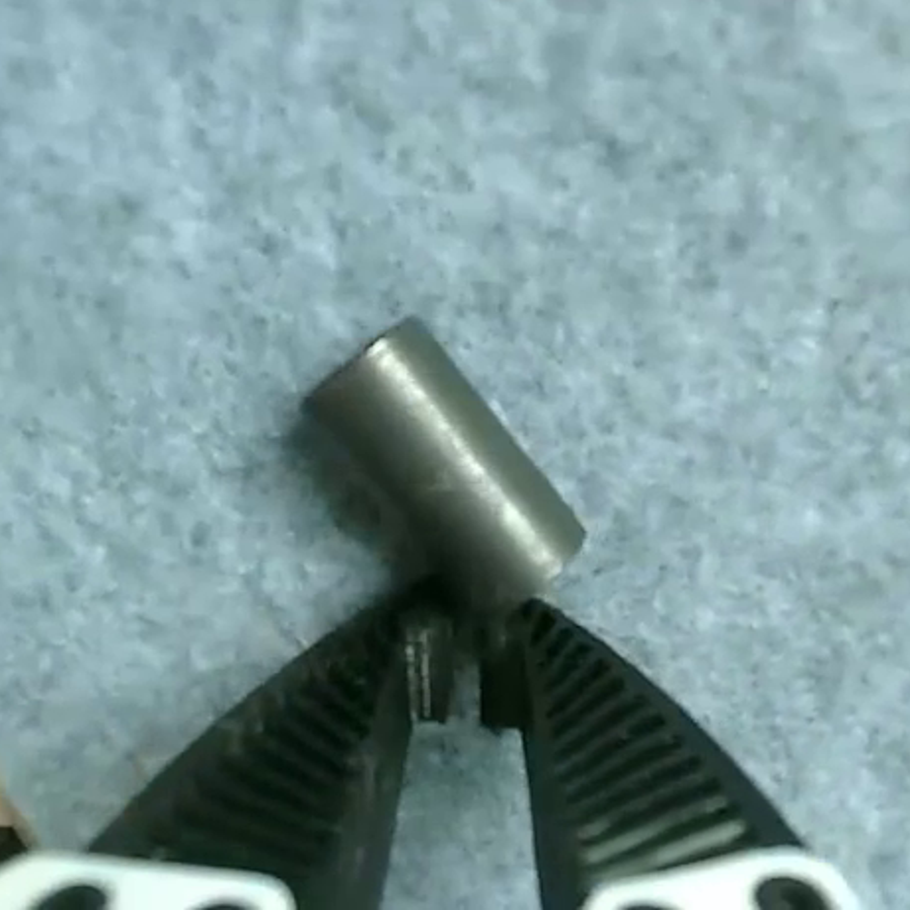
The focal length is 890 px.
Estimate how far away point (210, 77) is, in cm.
10.6
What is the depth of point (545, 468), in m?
0.12
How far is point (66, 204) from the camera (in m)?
0.11
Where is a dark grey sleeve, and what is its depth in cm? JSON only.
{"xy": [441, 466], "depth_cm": 10.2}
